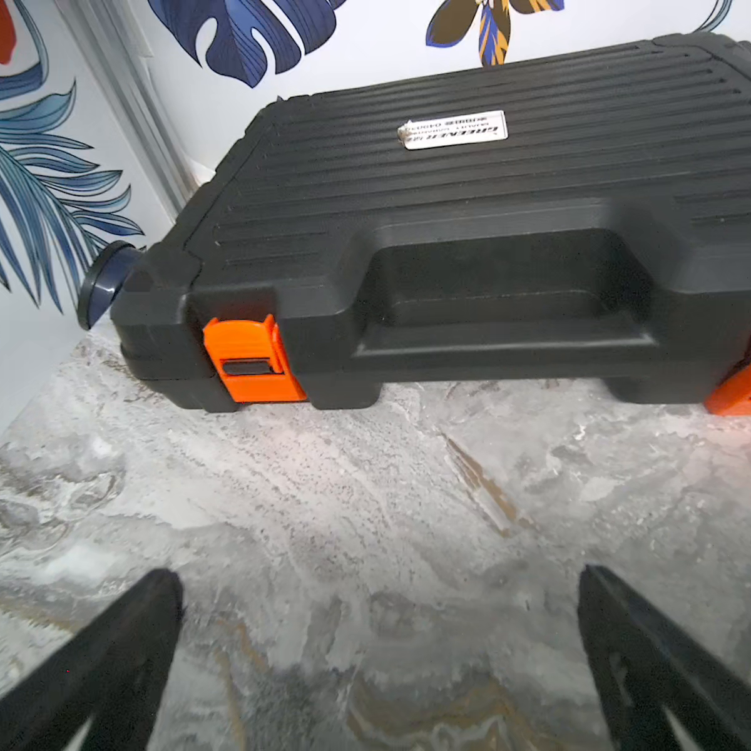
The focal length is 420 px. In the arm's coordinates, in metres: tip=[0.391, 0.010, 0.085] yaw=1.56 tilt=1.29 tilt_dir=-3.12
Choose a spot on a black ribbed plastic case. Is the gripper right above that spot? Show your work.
Black ribbed plastic case: pixel (538, 214)
Where the gripper would land: (410, 675)
Gap right in the image ≈ 0.071 m
Gap up in the image ≈ 0.141 m
Image right, in the arm's axes = (cos(yaw), sin(yaw)) = (cos(1.56), sin(1.56)) = (0.011, 1.000)
Image up, in the arm's axes = (-sin(yaw), cos(yaw)) = (-1.000, 0.011)
Move = gap right × image right + gap up × image up = 0.071 × (0.011, 1.000) + 0.141 × (-1.000, 0.011) = (-0.140, 0.073) m
New position = tip + move = (0.391, 0.010) + (-0.140, 0.073) = (0.251, 0.083) m
Distance to move = √((-0.140)² + 0.073²) = 0.158 m
Lined up (within 0.02 m)? 0.158 ≥ 0.02, so no
